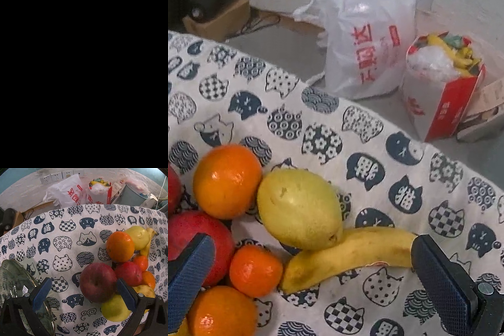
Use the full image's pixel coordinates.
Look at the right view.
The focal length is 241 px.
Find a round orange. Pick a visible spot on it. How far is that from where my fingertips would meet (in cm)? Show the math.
Where the fingertips would meet: pixel (314, 236), depth: about 12.9 cm
Round orange: pixel (228, 181), depth: about 18.3 cm
Forward = object depth - fingertip depth = 18.3 - 12.9 = 5.4 cm
Right of the fingertips: about -6.8 cm
Down from the fingertips: about -2.8 cm
Total distance = sqrt(forward^2 + right^2 + down^2) = sqrt(5.4^2 + (-6.8)^2 + (-2.8)^2) = 9.1 cm
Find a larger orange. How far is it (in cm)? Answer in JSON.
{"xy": [222, 319], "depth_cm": 15.1}
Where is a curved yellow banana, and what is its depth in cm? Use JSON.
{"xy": [346, 261], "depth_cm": 19.0}
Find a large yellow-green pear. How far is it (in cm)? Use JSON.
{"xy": [300, 208], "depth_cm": 17.5}
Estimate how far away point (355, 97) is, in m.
0.670
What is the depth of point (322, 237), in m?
0.178
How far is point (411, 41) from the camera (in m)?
0.544
